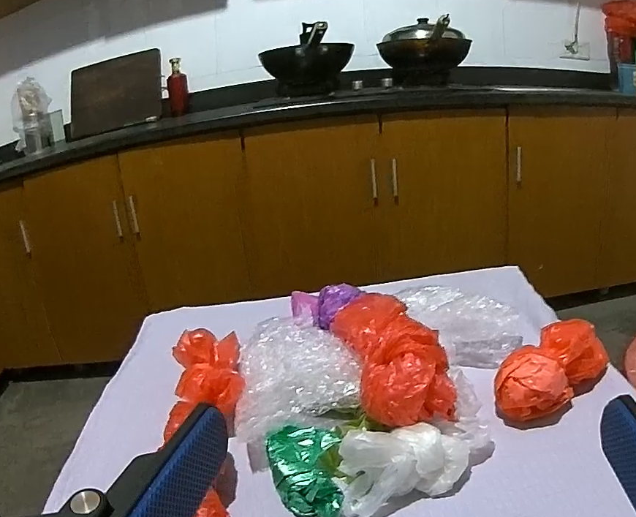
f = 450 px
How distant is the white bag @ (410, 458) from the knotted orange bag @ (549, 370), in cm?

14.6

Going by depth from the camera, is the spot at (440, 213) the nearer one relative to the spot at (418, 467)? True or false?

False

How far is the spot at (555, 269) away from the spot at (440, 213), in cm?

47.5

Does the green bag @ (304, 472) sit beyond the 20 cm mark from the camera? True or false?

True

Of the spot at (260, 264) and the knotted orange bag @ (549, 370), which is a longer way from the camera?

spot at (260, 264)

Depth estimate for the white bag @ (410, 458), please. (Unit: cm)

28.5

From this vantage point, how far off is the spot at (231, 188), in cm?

129.1

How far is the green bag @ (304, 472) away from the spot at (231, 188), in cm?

108.2

